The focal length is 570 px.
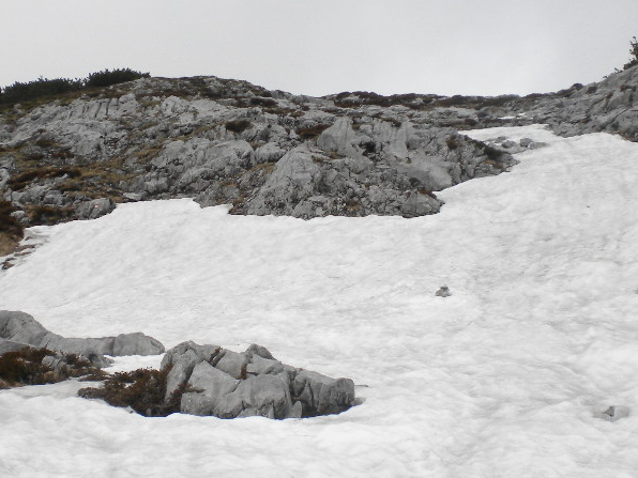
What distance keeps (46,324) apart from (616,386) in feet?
60.7

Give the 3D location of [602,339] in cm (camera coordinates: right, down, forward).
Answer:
(776, 283, 1632)

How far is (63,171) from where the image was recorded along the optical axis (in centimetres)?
4197

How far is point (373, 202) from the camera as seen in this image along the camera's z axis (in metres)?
31.1

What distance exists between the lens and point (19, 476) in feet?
30.0

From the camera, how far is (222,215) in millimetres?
32404

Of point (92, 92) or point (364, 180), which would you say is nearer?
point (364, 180)

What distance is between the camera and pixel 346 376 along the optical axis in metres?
15.0

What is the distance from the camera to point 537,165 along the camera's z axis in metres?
35.0

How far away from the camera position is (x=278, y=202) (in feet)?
104

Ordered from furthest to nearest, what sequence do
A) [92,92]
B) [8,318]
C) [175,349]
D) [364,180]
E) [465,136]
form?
[92,92] > [465,136] > [364,180] > [8,318] > [175,349]

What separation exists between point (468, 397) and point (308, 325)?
706cm

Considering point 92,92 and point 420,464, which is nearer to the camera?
point 420,464

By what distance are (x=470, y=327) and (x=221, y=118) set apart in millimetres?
36447

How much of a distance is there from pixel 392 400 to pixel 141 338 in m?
8.32

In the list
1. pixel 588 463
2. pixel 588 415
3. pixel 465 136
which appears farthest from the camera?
pixel 465 136

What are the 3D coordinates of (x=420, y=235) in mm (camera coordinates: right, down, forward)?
(4595, -66, 27160)

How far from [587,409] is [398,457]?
447 cm

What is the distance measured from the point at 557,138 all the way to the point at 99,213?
3043 cm

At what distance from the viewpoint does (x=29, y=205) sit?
1455 inches

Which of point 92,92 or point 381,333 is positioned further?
point 92,92

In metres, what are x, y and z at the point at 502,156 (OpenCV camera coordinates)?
(11.02, -4.85, 36.74)

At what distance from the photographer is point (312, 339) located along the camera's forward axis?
1826cm
